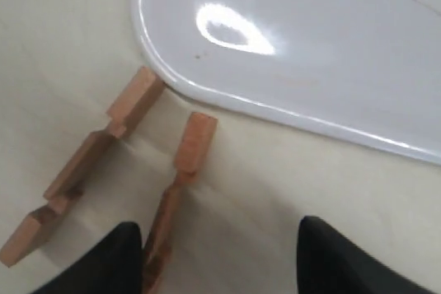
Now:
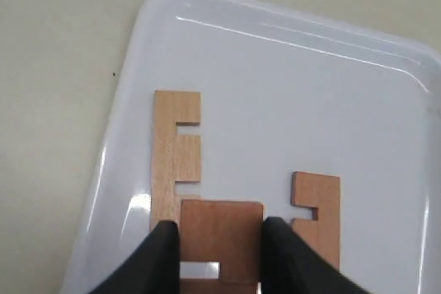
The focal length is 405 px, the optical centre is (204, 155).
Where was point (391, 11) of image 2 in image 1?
out of view
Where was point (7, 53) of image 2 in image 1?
out of view
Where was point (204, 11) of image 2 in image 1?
out of view
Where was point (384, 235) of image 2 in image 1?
out of view
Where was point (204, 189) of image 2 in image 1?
out of view
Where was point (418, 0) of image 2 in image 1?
out of view
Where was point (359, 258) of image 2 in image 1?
out of view
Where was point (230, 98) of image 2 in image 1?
out of view
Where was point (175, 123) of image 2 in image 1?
out of view
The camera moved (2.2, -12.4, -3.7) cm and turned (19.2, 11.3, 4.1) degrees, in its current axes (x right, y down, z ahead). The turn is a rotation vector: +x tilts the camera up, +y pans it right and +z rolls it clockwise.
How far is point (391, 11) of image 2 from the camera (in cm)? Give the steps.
Match in image 1: out of view, so can't triangulate
Depth ≈ 28.0 cm
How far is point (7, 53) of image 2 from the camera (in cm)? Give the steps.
Match in image 1: out of view, so can't triangulate
Depth ≈ 22.9 cm
